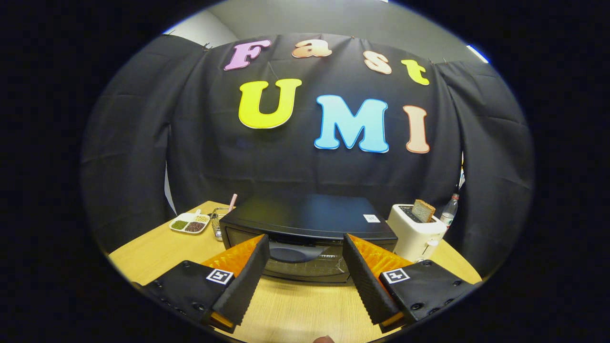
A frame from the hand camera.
Estimate how far the white pop-up toaster @ (x=415, y=231) lies from the surface at (x=213, y=172) in the physical scene. (Unit: centimetres) Answer: 93.5 cm
What's the distance to the small white label @ (x=371, y=218) from the camera position (centimetres)? Answer: 28.5 cm
Distance of the white divided dish @ (x=190, y=222) relative to the black toaster oven @ (x=307, y=224) (centimetres)? Answer: 49.2 cm
